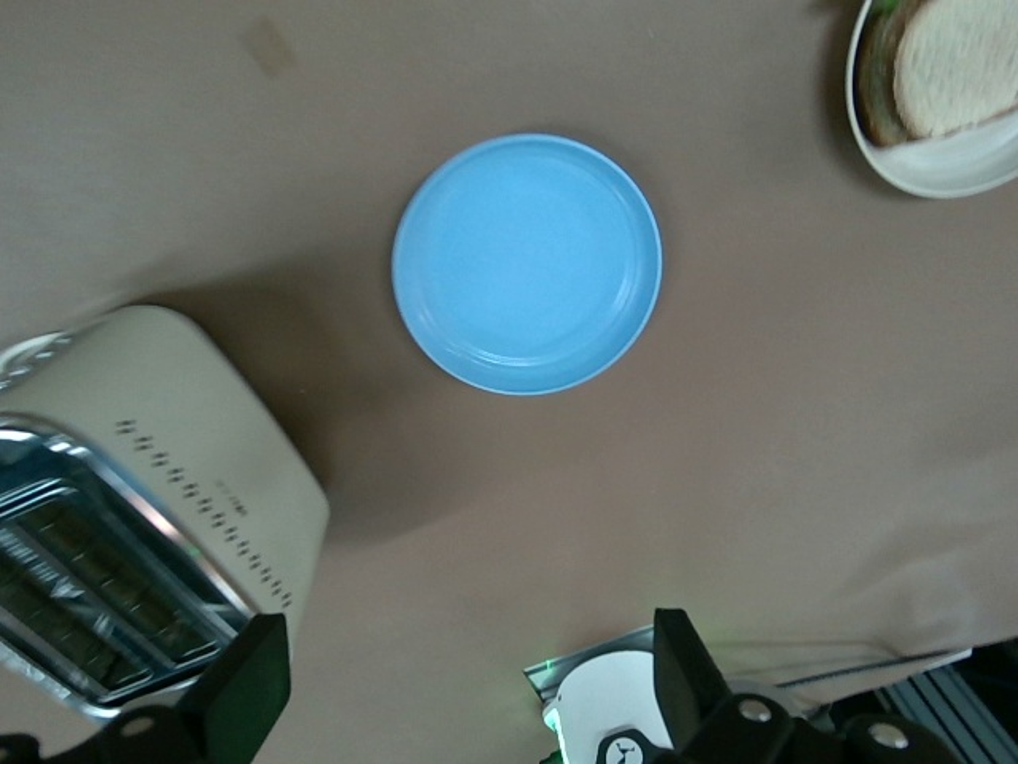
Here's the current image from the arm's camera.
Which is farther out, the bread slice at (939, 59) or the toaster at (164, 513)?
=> The bread slice is deeper.
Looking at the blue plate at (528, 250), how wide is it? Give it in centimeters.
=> I'd say 19.9 centimeters.
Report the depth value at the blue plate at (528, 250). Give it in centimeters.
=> 46.5 centimeters or so.
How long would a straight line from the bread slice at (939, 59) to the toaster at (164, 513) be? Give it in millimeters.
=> I'd say 572 millimeters.
